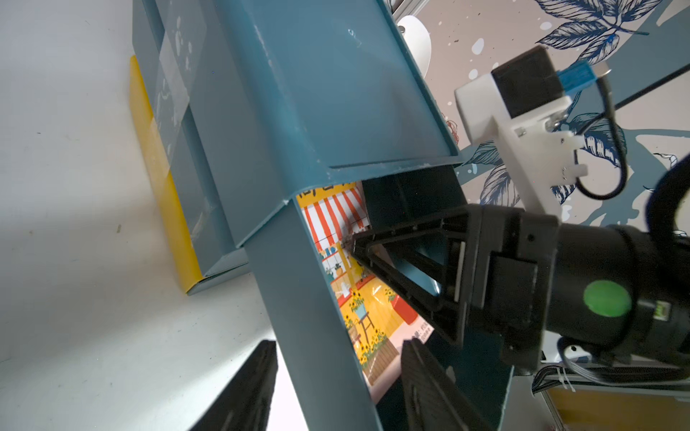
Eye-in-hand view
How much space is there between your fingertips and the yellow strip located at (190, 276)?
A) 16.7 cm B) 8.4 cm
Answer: A) 16.7 cm
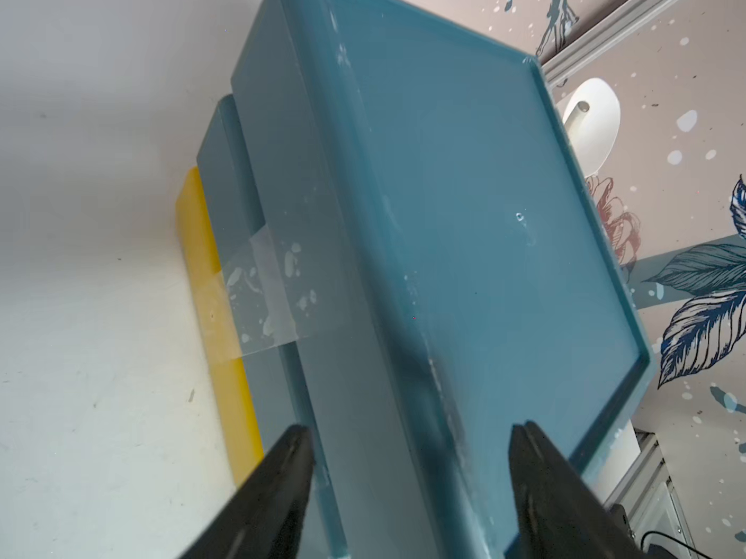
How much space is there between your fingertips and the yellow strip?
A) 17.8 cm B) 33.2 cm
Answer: A) 17.8 cm
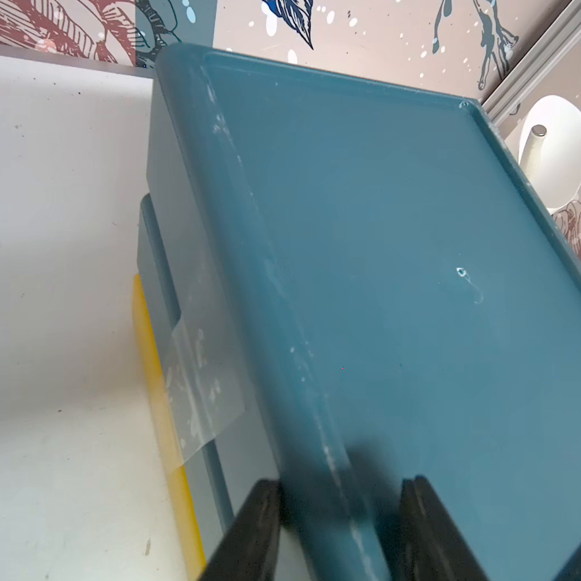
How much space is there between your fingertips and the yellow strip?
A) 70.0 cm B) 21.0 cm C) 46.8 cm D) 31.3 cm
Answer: B) 21.0 cm
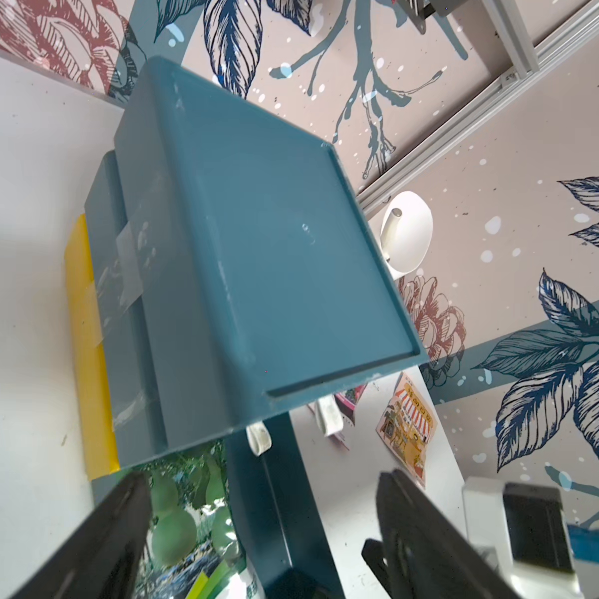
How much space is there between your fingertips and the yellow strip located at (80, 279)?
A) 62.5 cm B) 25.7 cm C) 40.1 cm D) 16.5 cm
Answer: B) 25.7 cm
